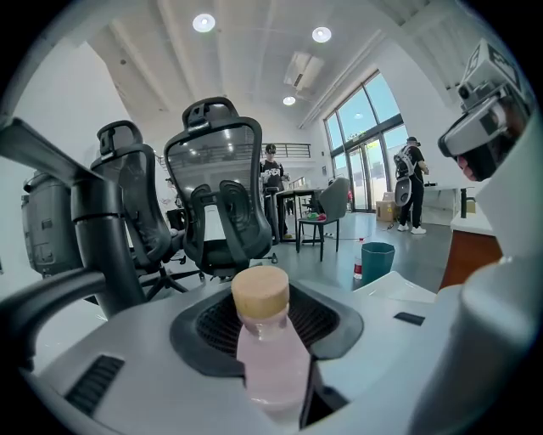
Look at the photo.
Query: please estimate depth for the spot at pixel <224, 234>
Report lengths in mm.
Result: The spot at pixel <224, 234> has a depth from the camera of 527 millimetres.
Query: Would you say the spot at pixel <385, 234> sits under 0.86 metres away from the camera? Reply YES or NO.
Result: NO
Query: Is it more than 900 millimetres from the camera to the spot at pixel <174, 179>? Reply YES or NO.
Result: NO
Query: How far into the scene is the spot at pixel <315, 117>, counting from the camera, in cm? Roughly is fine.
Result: The depth of the spot at pixel <315, 117> is 482 centimetres.
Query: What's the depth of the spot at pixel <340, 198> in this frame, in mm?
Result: The distance between the lens and the spot at pixel <340, 198> is 1110 millimetres.
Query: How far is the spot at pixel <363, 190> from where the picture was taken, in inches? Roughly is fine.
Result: The depth of the spot at pixel <363, 190> is 148 inches.
